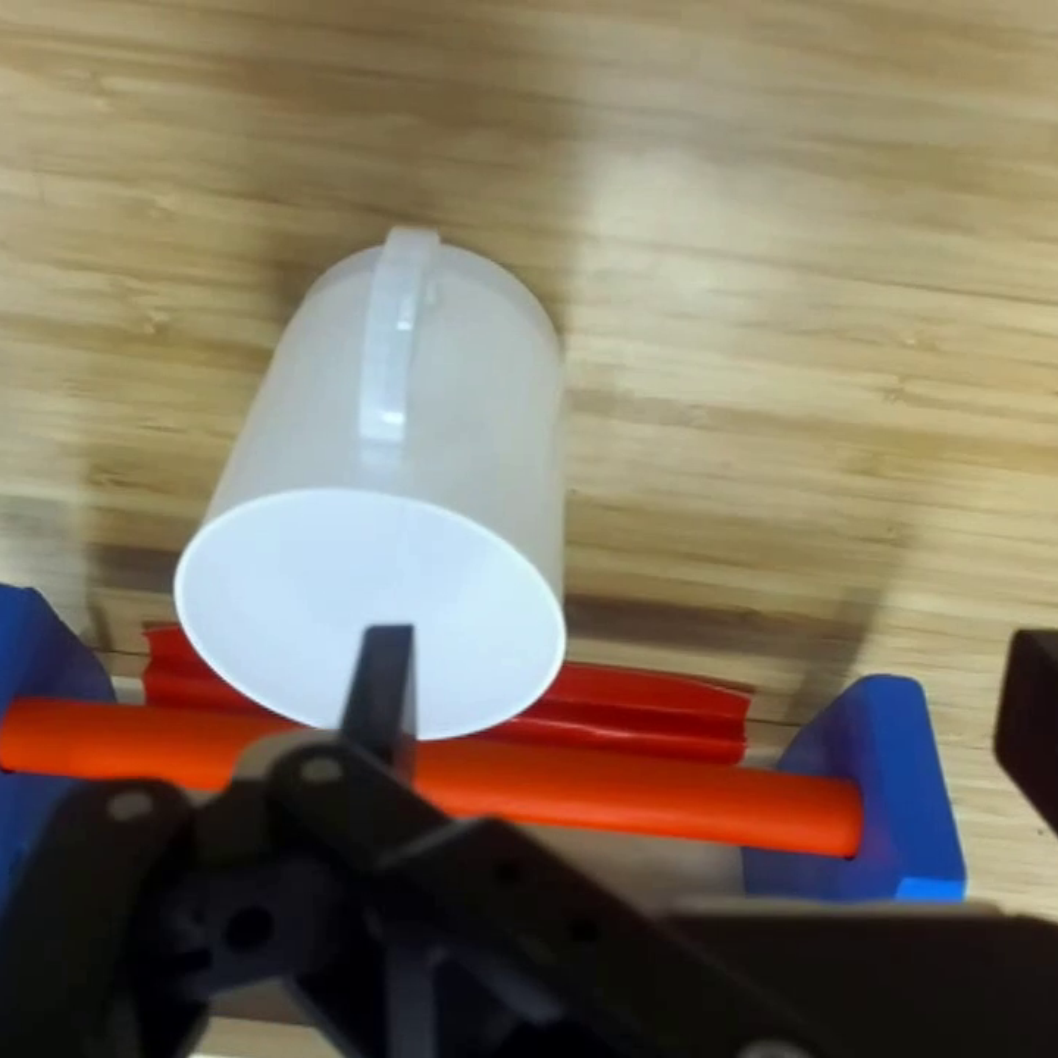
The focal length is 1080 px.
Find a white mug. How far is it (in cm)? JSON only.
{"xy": [387, 512], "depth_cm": 18.4}
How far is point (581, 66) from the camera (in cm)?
21.4
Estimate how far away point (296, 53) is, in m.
0.215
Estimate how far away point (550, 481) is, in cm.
21.6
